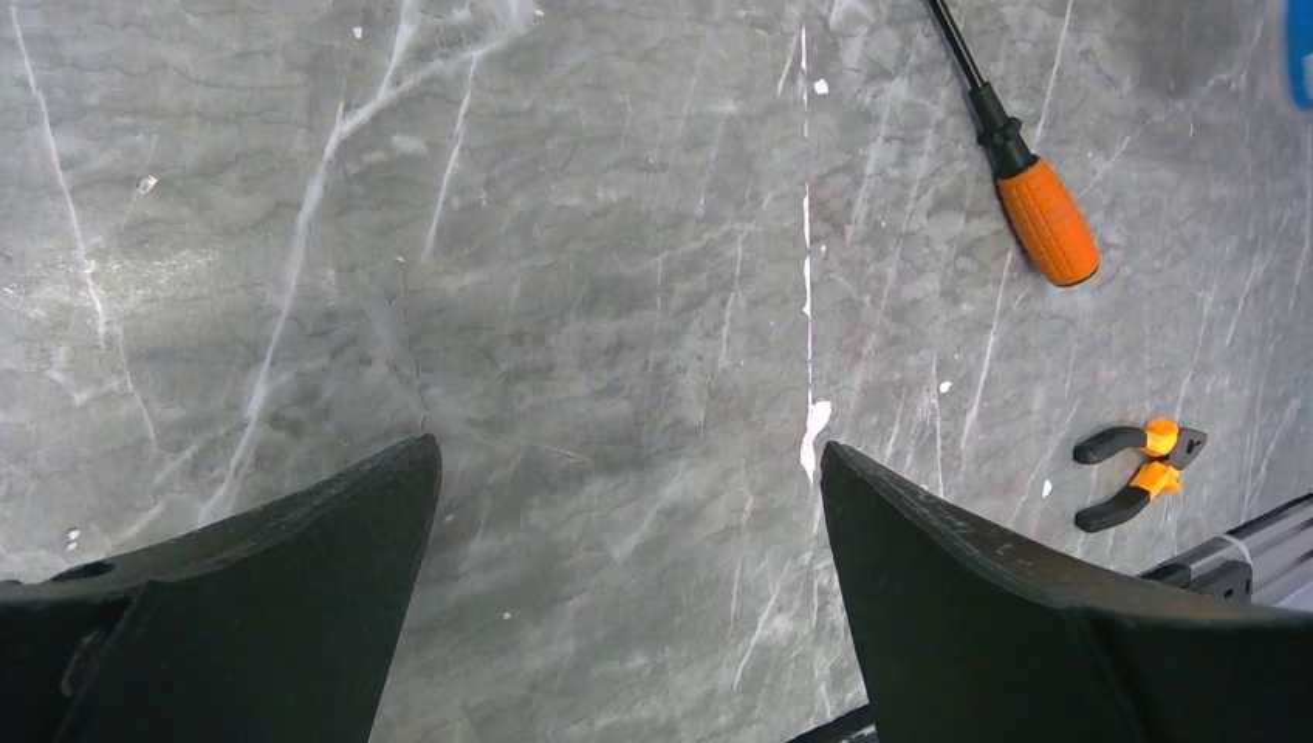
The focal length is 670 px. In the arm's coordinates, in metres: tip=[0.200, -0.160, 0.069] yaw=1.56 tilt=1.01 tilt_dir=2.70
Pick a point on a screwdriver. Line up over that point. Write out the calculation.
Screwdriver: at (1041, 209)
Going straight down, the gripper lands at: (524, 431)
Offset right in the image ≈ 0.237 m
Offset up in the image ≈ 0.095 m
Image right, in the arm's axes = (cos(yaw), sin(yaw)) = (cos(1.56), sin(1.56)) = (0.011, 1.000)
Image up, in the arm's axes = (-sin(yaw), cos(yaw)) = (-1.000, 0.011)
Move = offset right × image right + offset up × image up = 0.237 × (0.011, 1.000) + 0.095 × (-1.000, 0.011) = (-0.092, 0.238) m
New position = tip + move = (0.200, -0.160) + (-0.092, 0.238) = (0.108, 0.078) m
Distance to move = √((-0.092)² + 0.238²) = 0.255 m
Lined up before moving (within 0.02 m)? 0.255 ≥ 0.02, so no
